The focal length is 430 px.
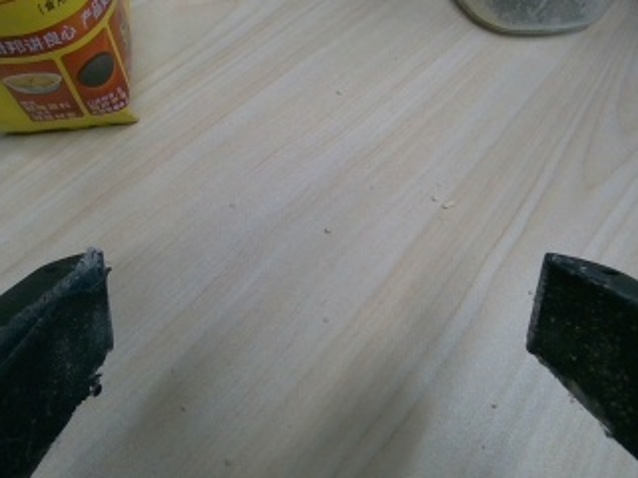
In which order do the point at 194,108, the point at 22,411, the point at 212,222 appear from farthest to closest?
the point at 194,108 → the point at 212,222 → the point at 22,411

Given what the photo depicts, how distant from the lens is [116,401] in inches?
4.29

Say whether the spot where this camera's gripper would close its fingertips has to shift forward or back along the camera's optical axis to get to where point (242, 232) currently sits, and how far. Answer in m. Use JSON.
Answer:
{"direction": "forward", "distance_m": 0.025}

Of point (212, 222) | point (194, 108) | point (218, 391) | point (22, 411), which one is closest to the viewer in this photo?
point (22, 411)

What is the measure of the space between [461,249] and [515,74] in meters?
0.10

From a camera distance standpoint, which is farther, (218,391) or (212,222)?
(212,222)

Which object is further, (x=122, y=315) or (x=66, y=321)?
(x=122, y=315)

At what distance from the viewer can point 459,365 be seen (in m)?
0.13

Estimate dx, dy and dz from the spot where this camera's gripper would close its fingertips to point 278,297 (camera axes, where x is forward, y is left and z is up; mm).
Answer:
(16, 12, -10)

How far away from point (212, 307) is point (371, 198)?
6.7 cm

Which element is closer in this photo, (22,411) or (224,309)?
(22,411)

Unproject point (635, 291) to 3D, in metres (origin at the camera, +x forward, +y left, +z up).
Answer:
(0.072, -0.049, -0.008)

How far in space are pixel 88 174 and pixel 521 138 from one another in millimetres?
164

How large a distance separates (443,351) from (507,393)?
2.0 cm

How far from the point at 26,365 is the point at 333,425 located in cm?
8.0

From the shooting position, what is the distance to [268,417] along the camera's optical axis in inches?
4.48

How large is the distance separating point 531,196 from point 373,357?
0.09 meters

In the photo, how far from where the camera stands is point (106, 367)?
4.43 inches

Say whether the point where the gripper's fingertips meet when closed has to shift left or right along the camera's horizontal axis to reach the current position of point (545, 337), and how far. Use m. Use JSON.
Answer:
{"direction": "right", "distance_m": 0.043}

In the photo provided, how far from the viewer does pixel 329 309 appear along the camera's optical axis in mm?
131

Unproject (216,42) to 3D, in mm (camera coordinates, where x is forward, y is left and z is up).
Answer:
(181, 44, 84)

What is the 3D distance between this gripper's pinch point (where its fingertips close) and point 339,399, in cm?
3.7

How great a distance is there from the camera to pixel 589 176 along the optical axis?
17.4 cm

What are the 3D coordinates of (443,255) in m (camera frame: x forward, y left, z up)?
(0.147, -0.041, -0.006)

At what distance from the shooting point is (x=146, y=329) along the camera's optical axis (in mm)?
119

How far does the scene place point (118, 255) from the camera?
5.07 inches

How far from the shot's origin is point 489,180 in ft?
0.54
